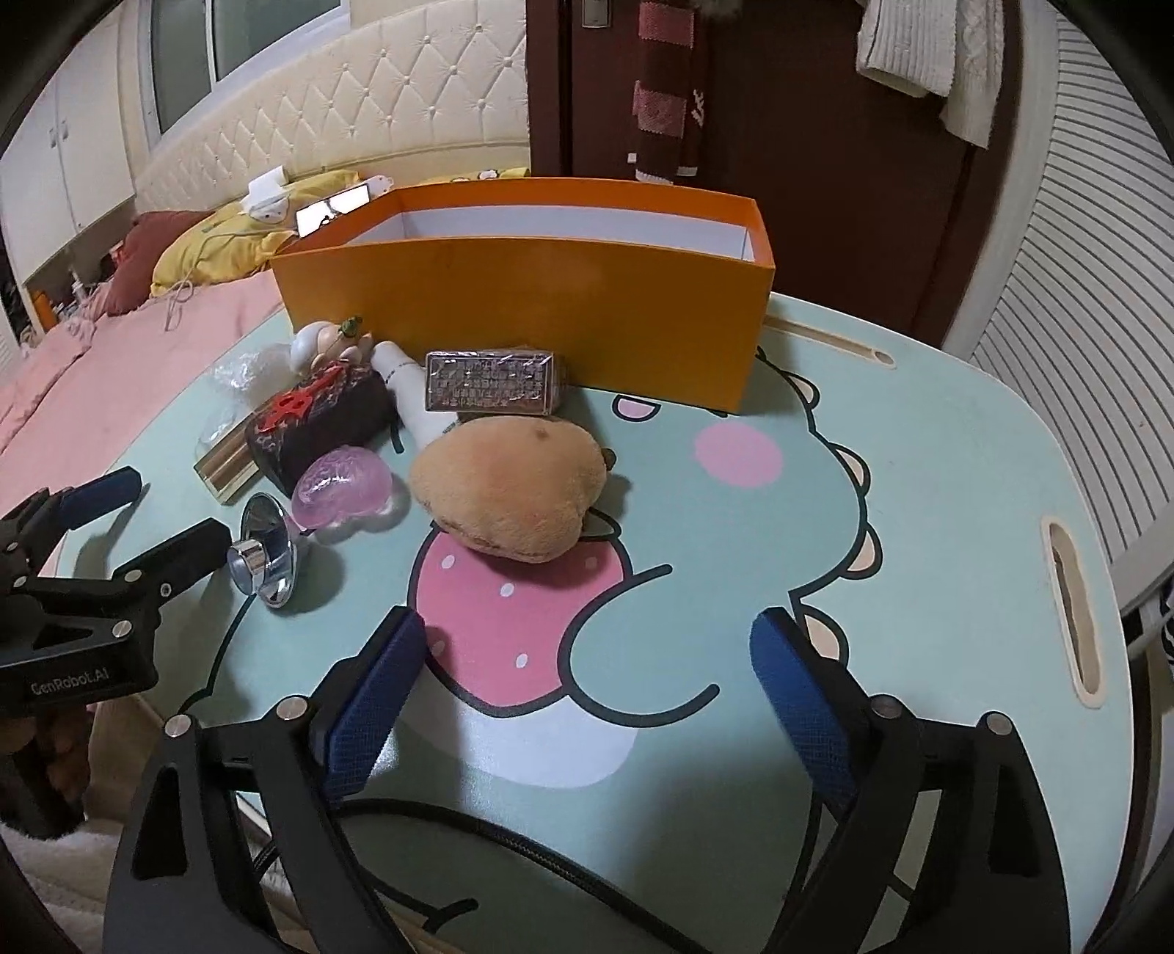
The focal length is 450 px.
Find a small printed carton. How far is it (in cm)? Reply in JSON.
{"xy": [492, 382], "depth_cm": 13.0}
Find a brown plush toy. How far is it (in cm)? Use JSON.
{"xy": [511, 496], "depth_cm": 11.3}
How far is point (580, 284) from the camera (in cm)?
15.1
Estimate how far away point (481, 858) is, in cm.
7.5
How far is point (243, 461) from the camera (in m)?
0.148
